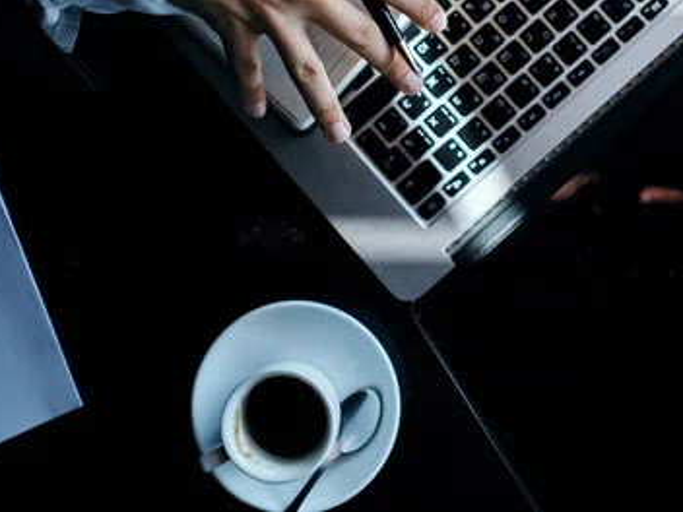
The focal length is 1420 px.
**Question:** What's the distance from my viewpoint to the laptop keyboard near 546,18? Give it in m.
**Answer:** Approximately 0.846 meters

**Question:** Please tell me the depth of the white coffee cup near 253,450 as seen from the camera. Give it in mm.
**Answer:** Approximately 838 millimeters

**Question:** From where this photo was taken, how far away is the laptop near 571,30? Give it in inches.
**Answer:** Approximately 33.3 inches

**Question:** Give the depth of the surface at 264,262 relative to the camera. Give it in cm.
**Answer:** Approximately 90.5 centimeters

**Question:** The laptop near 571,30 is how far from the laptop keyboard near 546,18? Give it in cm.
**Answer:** Approximately 1.7 centimeters

